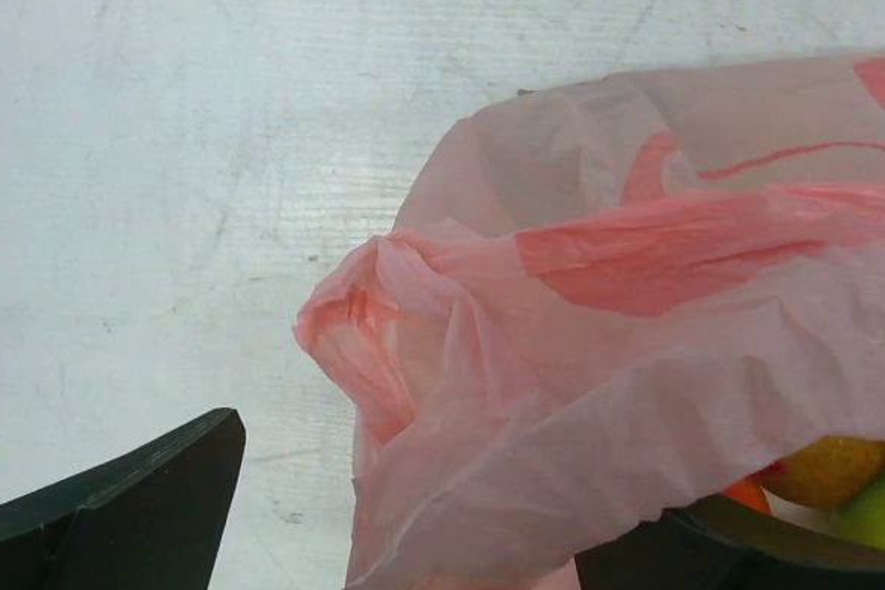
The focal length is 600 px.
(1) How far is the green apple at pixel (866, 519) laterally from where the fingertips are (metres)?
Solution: right 0.178
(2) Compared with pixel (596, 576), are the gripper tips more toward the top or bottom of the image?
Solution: top
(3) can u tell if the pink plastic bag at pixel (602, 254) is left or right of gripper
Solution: right
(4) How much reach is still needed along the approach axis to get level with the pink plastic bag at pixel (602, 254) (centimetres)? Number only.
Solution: 9.8
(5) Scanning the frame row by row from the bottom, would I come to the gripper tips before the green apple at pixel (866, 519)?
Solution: no
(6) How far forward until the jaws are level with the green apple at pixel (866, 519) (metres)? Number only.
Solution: 0.017
